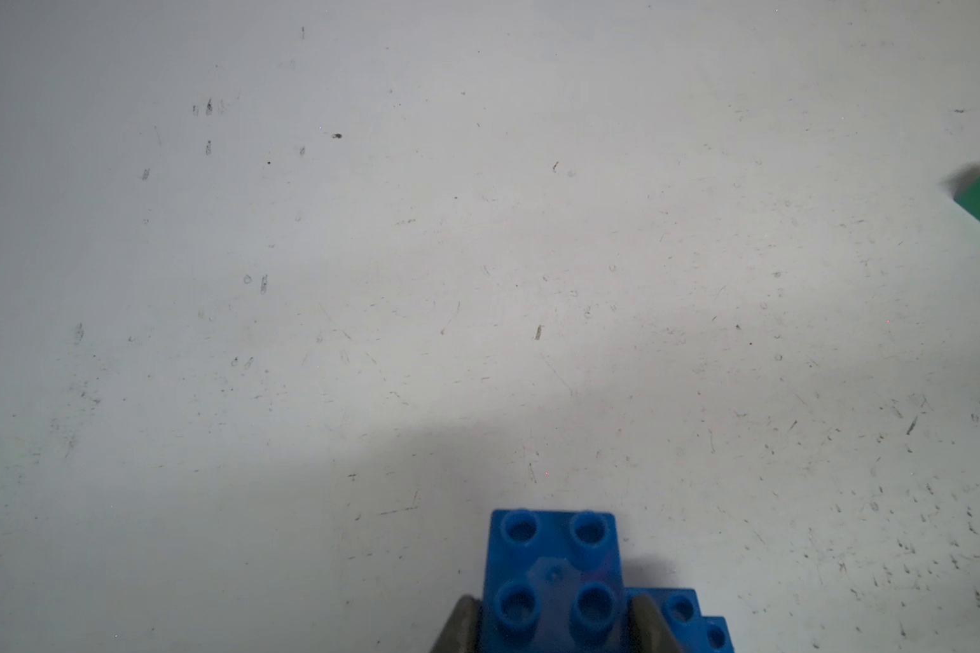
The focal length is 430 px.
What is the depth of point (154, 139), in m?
0.285
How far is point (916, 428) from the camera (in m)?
0.207
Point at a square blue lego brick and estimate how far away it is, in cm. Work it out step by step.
Position in the image: (551, 592)
Edge pixels: (483, 591), (623, 591)
Apparent size = 623 - 483 = 140 px
Actual size: about 3.0 cm
Distance from the camera = focal length * actual size / apparent size = 430 * 3.0 / 140 = 9.2 cm
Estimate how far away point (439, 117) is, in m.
0.289
